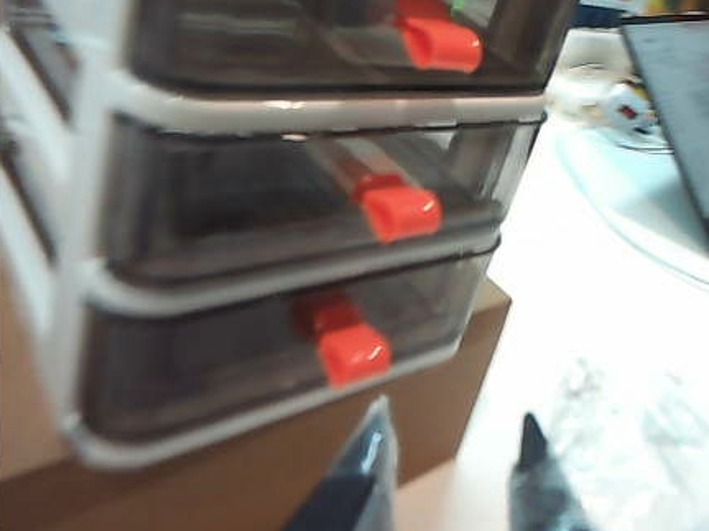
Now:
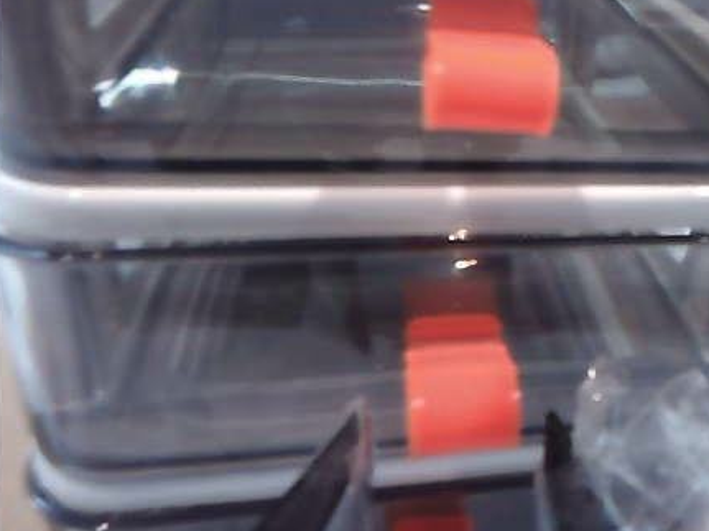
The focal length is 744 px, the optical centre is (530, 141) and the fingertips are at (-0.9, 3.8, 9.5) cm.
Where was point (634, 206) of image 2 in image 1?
[474, 108]
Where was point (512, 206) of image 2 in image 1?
[423, 109]
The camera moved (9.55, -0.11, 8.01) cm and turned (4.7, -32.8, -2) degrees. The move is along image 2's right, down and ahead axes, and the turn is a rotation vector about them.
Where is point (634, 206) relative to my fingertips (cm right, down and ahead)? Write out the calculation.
Same point in image 1: (474, 108)
Lens distortion: small
With the camera's turn undone = (474, 108) rotated by (-4.7, 32.8, 2) degrees = (934, 177)
Disparity in x = 934 - 634 = 300 px
Pixels from centre = 934 - 530 = 404 px
Depth = (focal length * move right - pixels from centre * move ahead) / disparity = (744 * 9.55 - 404 * 8.01) / 300 = (7105.2 - 3236.04) / 300 = 3869.16 / 300 = 12.9 cm
Right of the camera = (x - centre x) * depth / focal length = (634 - 530) * 12.9 / 744 = 1.8 cm
Down from the camera = (y - centre y) * depth / focal length = (206 - 141) * 12.9 / 744 = 1.1 cm
Offset = (right, down, depth) - fingertips = (1.8, 1.1, 12.9) - (-0.9, 3.8, 9.5) = (2.7, -2.7, 3.4) cm
Would closing now pinch that exact spot? no
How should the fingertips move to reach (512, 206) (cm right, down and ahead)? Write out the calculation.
Same point in image 1: (423, 109)
Lens distortion: small
With the camera's turn undone = (423, 109) rotated by (-4.7, 32.8, 2) degrees = (871, 176)
Disparity in x = 871 - 512 = 359 px
Pixels from centre = 871 - 530 = 341 px
Depth = (focal length * move right - pixels from centre * move ahead) / disparity = (744 * 9.55 - 341 * 8.01) / 359 = (7105.2 - 2731.41) / 359 = 4373.79 / 359 = 12.2 cm
Right of the camera = (x - centre x) * depth / focal length = (512 - 530) * 12.2 / 744 = -0.3 cm
Down from the camera = (y - centre y) * depth / focal length = (206 - 141) * 12.2 / 744 = 1.1 cm
Offset = (right, down, depth) - fingertips = (-0.3, 1.1, 12.2) - (-0.9, 3.8, 9.5) = (0.6, -2.7, 2.7) cm
Would closing now pinch that exact spot? no
